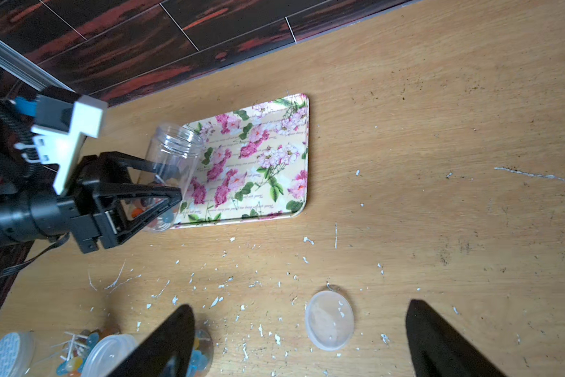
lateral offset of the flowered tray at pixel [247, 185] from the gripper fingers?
0.083 metres left
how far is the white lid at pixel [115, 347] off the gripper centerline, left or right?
0.174 metres left
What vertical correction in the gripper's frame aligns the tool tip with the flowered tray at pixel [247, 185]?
0.099 metres down
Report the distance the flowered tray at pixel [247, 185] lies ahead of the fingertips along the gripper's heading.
0.286 metres
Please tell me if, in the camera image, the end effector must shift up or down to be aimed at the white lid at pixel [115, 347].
down
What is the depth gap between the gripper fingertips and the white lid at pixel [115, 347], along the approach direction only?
0.075 metres
